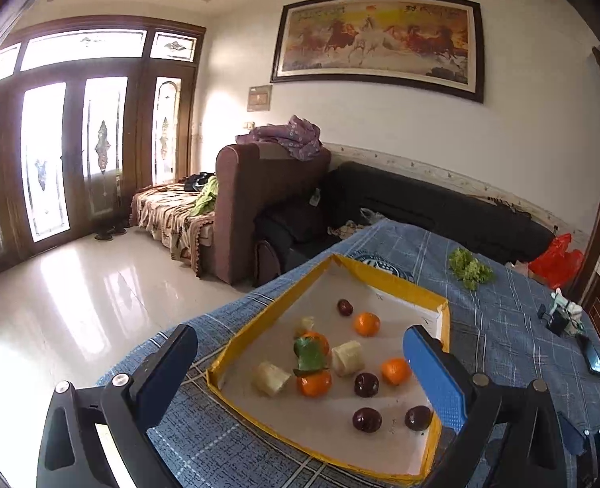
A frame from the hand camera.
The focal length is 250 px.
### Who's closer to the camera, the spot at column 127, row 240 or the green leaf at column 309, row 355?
the green leaf at column 309, row 355

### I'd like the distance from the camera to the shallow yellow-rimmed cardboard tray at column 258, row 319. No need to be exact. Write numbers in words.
one foot

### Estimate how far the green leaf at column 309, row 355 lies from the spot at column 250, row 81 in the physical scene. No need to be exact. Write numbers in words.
nine feet

